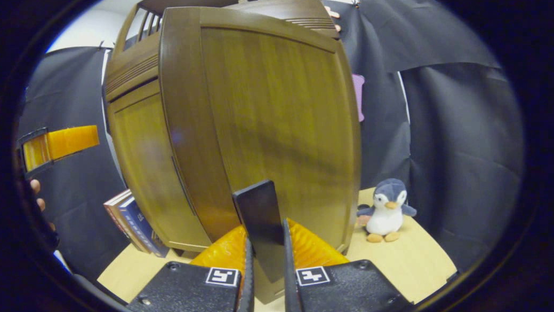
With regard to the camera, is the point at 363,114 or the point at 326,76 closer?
the point at 326,76

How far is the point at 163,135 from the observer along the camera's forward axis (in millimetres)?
280

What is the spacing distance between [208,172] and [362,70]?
98.6 centimetres

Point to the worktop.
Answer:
(405, 258)

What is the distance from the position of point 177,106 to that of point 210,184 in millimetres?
81

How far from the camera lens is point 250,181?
15.9 centimetres

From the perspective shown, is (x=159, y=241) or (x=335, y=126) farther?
(x=159, y=241)

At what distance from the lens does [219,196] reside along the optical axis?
148 mm

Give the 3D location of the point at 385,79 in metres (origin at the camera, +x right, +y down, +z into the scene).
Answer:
(0.636, -0.495, 0.752)

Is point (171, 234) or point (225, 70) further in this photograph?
point (171, 234)

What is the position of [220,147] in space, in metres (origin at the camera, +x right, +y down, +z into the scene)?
(-0.049, -0.008, 0.142)

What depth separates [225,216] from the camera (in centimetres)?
15.2

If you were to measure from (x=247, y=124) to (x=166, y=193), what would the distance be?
0.309 meters

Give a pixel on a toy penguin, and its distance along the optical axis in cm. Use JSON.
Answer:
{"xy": [385, 210], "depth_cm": 39.8}

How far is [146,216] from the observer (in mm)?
349

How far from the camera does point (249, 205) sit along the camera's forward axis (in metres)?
0.114

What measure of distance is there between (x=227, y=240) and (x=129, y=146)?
356 mm

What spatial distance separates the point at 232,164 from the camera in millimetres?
150

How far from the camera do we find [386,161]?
893mm
